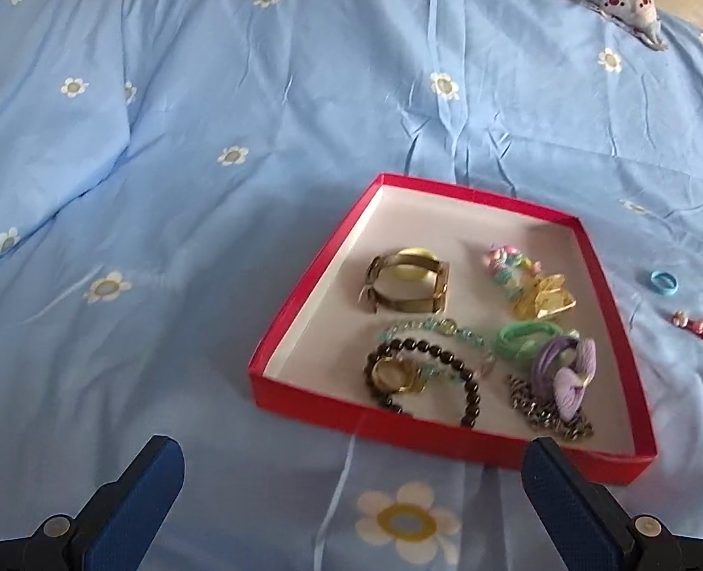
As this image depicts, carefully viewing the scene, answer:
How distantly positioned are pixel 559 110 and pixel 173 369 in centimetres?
62.2

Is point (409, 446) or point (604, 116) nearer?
point (409, 446)

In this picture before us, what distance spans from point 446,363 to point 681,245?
1.313 ft

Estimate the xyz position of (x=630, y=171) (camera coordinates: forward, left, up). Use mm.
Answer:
(497, -427, 188)

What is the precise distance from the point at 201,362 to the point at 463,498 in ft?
0.578

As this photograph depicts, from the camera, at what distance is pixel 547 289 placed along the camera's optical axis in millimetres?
256

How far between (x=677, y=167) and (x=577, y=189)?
236 mm

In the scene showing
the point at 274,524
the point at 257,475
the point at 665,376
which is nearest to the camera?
the point at 274,524

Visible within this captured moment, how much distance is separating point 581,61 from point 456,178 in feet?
1.106

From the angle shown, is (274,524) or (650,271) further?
(650,271)

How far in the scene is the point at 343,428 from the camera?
0.188m

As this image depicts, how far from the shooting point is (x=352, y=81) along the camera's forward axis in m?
0.548

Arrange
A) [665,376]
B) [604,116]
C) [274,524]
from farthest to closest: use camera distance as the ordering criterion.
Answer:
[604,116]
[665,376]
[274,524]

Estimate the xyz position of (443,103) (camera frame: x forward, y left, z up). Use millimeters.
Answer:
(527, -129, 262)

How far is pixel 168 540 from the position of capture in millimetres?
146

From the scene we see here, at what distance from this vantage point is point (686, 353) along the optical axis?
23.1 cm

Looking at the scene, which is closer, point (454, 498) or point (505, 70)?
point (454, 498)

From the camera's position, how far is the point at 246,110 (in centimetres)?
58.0

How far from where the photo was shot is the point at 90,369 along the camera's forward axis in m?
0.242

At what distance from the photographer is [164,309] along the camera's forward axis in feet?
0.973

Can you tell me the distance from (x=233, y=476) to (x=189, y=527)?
0.034 meters

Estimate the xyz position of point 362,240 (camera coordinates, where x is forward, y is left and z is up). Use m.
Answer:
(0.340, -0.009, 0.038)

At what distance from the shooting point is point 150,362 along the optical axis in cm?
24.6
